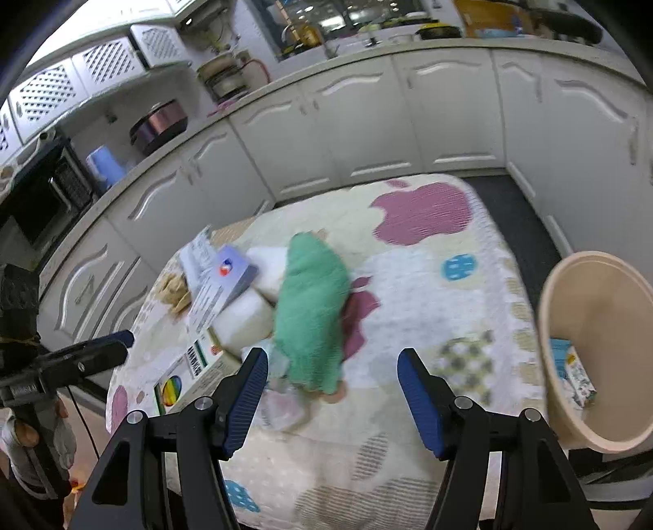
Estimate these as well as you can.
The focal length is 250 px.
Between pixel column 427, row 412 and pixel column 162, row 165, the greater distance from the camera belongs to pixel column 162, row 165.
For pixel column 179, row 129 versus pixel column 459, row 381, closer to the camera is pixel column 459, row 381.
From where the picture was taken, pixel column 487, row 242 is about 8.2 inches away.
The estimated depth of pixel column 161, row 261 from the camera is 31.3 inches.
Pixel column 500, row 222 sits 32.9 inches from the camera.
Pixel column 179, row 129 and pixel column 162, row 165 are 13.0 inches apart.
